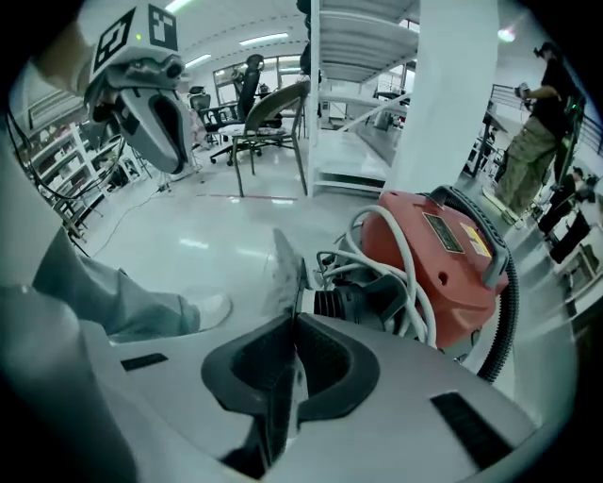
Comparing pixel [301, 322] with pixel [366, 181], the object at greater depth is pixel [366, 181].
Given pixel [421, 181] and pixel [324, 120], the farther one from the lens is pixel [324, 120].
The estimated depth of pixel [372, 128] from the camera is 76 inches.
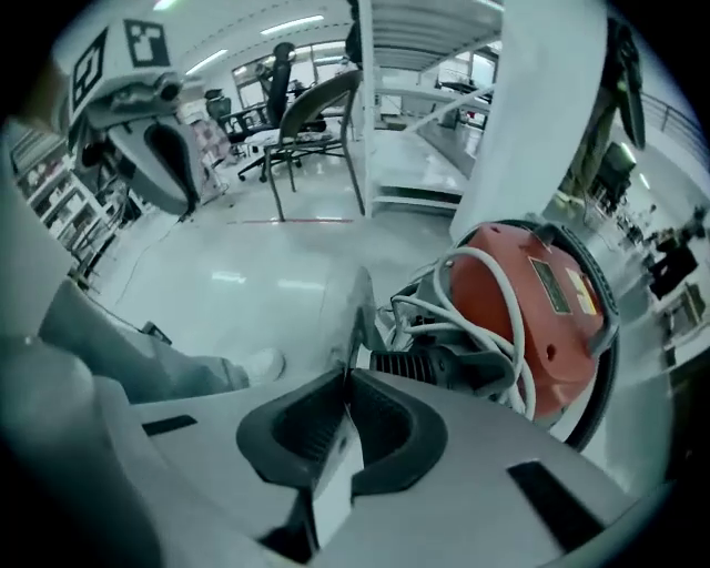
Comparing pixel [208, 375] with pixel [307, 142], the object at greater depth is pixel [307, 142].
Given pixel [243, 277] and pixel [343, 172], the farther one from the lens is pixel [343, 172].
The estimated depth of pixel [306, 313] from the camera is 23 inches.
